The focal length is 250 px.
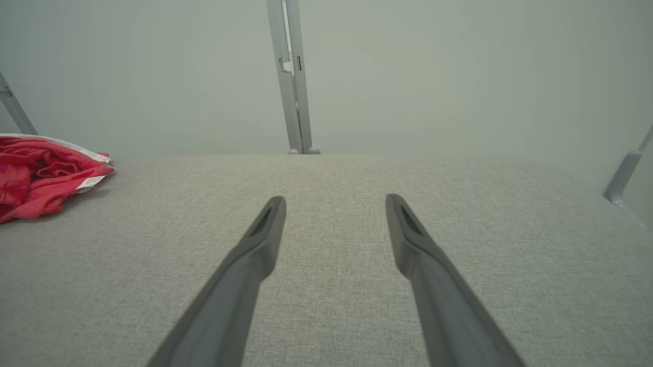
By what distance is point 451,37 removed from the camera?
595 millimetres

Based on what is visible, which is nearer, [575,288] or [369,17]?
[575,288]

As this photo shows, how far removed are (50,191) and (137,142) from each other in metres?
0.611

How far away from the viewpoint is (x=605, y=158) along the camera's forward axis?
0.682m

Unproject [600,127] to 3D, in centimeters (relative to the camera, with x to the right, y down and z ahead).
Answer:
(73.8, -15.0, 64.4)

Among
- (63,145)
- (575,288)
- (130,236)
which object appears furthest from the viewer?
(63,145)

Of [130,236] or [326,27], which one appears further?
[326,27]

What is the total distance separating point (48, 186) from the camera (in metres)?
0.353

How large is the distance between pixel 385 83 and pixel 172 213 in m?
0.587

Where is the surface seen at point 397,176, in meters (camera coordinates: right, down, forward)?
(0.104, -0.010, 0.365)

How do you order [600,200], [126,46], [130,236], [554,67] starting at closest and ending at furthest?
[130,236] → [600,200] → [554,67] → [126,46]

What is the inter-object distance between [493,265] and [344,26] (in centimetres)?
61.2

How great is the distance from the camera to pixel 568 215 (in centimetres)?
27.7

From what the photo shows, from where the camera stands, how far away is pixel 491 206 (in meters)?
0.294

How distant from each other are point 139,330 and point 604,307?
36.5cm

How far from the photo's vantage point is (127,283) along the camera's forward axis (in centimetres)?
22.9

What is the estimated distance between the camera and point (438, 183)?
34.2cm

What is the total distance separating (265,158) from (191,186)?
13.5 cm

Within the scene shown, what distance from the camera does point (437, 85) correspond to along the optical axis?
2.151 ft

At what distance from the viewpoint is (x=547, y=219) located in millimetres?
272

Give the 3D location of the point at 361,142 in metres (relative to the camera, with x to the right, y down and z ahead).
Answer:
(0.110, -0.123, 0.771)

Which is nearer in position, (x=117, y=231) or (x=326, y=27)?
(x=117, y=231)

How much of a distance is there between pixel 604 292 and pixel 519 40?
24.34 inches
